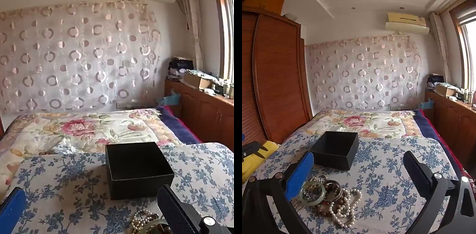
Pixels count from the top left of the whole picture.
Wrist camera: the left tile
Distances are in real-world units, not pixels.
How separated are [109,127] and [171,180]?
1006 millimetres

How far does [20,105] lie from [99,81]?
3.701ft

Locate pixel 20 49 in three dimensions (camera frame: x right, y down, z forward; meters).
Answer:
(-1.179, -0.926, 1.729)

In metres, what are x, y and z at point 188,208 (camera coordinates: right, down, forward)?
(0.041, 0.048, 0.074)

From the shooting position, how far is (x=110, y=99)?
2.29m

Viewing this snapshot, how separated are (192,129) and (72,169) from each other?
70.53 inches

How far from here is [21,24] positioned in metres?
1.61

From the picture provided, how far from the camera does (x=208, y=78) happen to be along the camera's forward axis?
1.67 m

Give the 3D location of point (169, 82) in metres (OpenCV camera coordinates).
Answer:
(0.770, -0.517, 2.265)

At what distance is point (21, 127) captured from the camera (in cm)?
113.9

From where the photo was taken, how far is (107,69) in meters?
2.13

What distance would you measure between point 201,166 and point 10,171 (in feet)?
2.64

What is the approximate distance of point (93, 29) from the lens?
1899mm

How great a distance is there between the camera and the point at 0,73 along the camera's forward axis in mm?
1742

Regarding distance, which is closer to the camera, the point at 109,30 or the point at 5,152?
the point at 5,152

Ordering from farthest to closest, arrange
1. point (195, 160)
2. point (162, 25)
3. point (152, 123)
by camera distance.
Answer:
point (162, 25)
point (152, 123)
point (195, 160)

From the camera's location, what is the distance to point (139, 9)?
6.285 feet

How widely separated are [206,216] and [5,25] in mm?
2505

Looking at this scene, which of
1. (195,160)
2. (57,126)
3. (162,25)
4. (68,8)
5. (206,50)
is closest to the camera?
(195,160)

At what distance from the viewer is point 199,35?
73.79 inches

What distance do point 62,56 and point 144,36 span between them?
1.13 meters

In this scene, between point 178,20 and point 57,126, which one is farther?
point 178,20

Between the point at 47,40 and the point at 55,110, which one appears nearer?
the point at 47,40
